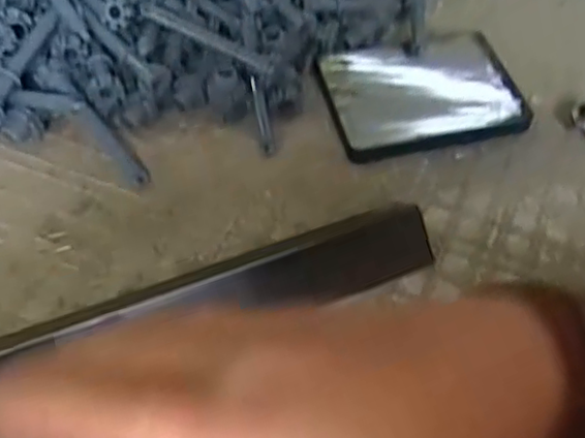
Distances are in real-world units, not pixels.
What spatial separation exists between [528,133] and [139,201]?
25.7 centimetres

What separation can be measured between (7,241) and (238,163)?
0.466 ft

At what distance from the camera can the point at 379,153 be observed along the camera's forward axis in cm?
43.8

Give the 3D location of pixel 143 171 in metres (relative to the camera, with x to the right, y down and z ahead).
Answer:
(-0.091, -0.029, 0.421)

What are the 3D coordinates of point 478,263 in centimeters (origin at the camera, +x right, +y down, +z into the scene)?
(10.8, 2.6, 39.3)

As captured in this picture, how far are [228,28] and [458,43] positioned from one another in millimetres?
167

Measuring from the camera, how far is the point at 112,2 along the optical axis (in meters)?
0.439

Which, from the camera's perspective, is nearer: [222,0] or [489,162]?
[489,162]

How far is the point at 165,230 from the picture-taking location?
40.0cm

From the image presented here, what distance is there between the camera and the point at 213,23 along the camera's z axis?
46.0 cm

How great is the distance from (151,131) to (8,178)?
91 millimetres

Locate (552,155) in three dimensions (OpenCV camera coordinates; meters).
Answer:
(0.172, -0.042, 0.446)

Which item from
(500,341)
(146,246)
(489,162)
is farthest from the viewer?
(489,162)

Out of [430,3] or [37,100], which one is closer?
[37,100]

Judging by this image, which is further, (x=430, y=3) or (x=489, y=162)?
(x=430, y=3)

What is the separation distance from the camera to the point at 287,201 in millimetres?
414

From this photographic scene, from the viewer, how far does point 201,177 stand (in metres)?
0.423

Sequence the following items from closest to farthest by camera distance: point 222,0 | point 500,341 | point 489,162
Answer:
point 500,341 → point 489,162 → point 222,0

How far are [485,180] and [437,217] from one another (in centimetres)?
4.6

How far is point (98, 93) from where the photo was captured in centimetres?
42.7

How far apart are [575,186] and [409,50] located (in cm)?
14.8

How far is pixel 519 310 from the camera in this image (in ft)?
0.692

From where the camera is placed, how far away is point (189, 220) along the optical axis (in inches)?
15.96
